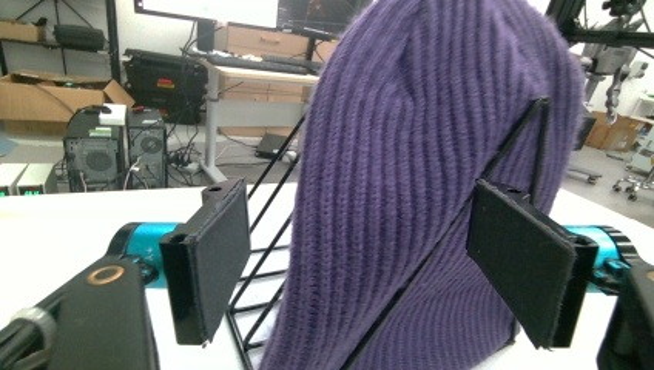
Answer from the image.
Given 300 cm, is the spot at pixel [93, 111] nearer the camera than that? yes
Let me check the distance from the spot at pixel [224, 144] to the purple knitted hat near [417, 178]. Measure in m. 2.451
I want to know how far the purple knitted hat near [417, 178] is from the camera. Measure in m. 0.129
